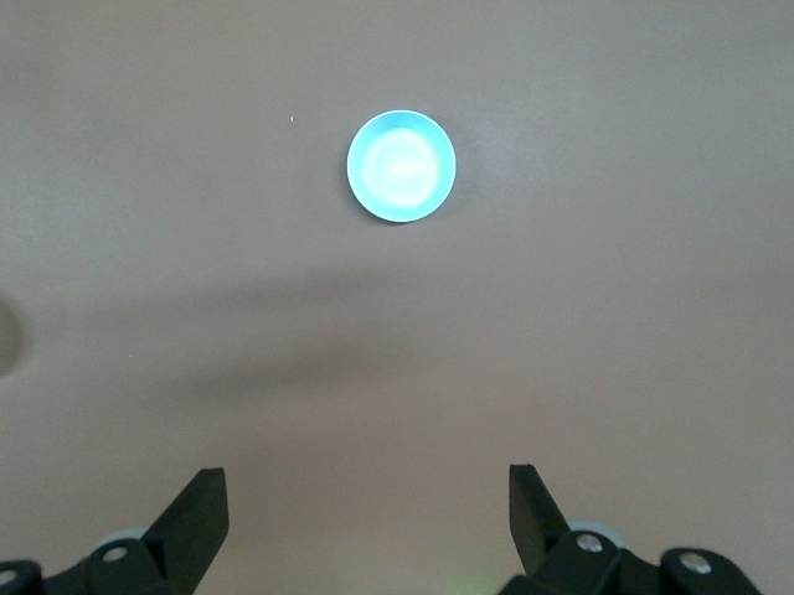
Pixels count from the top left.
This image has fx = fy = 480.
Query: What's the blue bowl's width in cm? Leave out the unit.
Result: 12.0
